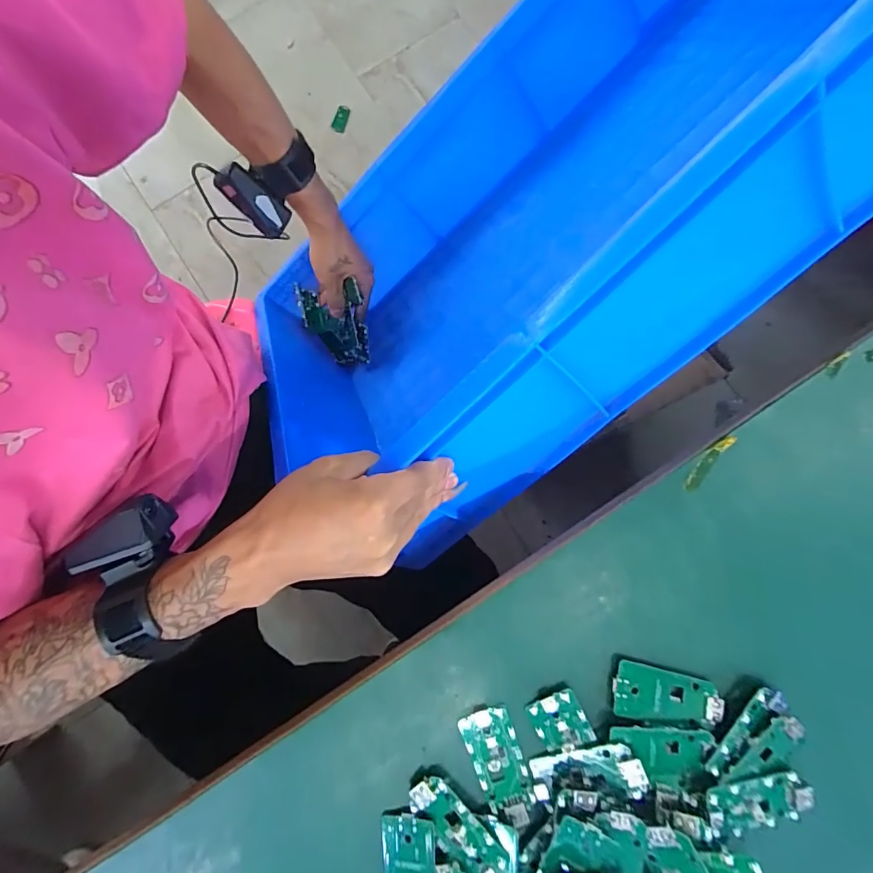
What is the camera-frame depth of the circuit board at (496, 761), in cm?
27.5
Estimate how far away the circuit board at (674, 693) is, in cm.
27.5
